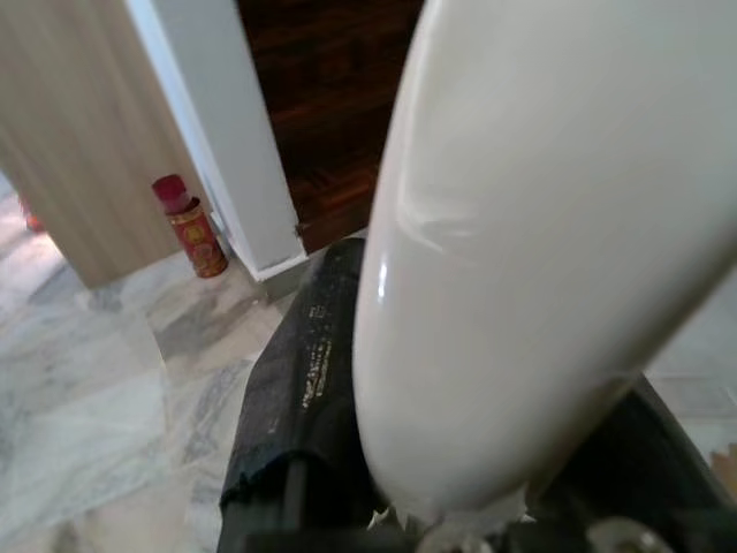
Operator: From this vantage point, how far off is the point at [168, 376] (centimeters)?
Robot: 112.9 cm.
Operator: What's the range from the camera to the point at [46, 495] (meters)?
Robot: Depth: 0.937 m.
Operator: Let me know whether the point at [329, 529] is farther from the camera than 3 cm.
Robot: Yes
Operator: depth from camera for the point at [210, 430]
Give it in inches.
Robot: Depth: 39.1 in.
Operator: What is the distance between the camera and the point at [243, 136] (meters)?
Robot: I'd estimate 1.008 m.
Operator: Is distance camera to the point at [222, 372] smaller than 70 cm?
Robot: No
